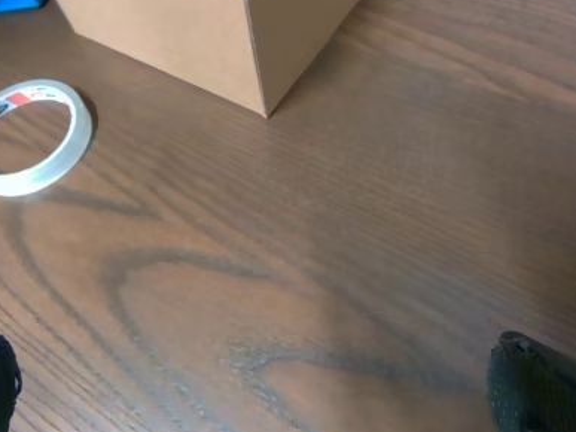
Tell me which of point <298, 91> and point <485, 429> sits nearer to the lens. point <485, 429>
What's the z-distance of point <353, 352> from the camera? about 25.0 cm
Give me the range from the camera to point <359, 304>. about 26.1 cm
Estimate the distance between the camera and point <354, 337>. about 25.4 cm
Under 10 cm from the camera, point <511, 81>? Reply YES or NO. NO
How far away from the viewer does point <67, 297> sit? about 27.4 cm
Estimate the real-world distance between point <354, 337> and point <67, 297>. about 16.4 cm
